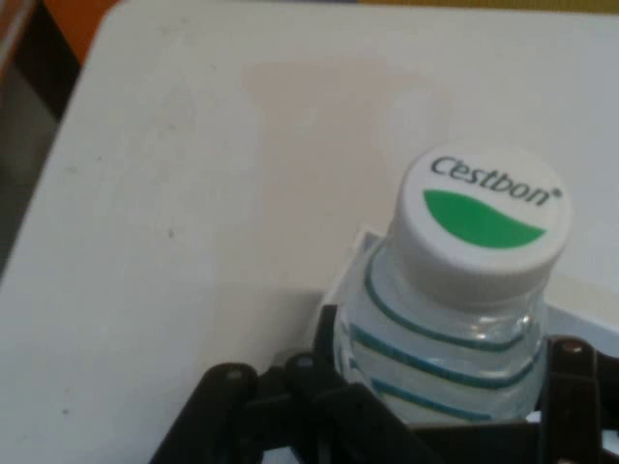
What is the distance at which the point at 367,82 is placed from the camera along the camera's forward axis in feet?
1.273

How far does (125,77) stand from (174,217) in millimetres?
120

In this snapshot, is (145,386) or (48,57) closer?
(145,386)

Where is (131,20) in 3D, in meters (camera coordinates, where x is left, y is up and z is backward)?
(0.129, 0.153, -0.427)

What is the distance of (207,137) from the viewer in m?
0.374

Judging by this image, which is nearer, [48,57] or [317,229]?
[317,229]

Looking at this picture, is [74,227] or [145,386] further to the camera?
[74,227]

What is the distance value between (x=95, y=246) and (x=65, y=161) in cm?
6.7

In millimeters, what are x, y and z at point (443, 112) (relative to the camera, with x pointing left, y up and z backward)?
(-85, 76, -373)

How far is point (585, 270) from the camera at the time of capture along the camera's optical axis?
315mm

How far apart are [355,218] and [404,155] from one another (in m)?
0.054

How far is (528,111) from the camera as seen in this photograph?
369 mm

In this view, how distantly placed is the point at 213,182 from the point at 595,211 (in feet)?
0.728

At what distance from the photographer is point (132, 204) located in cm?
35.3

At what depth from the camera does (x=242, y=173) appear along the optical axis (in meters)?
0.360

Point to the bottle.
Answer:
(455, 329)

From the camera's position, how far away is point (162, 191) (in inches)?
14.03

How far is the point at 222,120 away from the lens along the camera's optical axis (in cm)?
38.0
